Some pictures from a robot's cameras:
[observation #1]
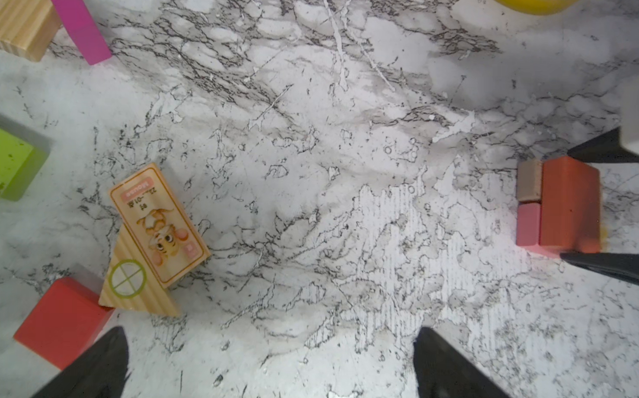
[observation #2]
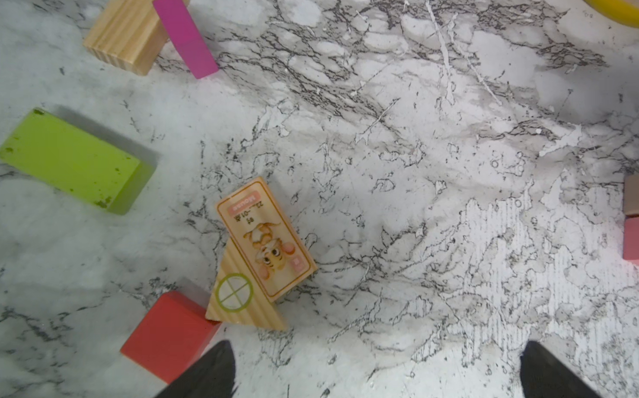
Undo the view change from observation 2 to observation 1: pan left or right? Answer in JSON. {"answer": "left"}
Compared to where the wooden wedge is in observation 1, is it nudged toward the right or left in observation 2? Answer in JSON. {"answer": "right"}
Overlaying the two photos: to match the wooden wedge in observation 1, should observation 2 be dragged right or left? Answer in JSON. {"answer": "left"}
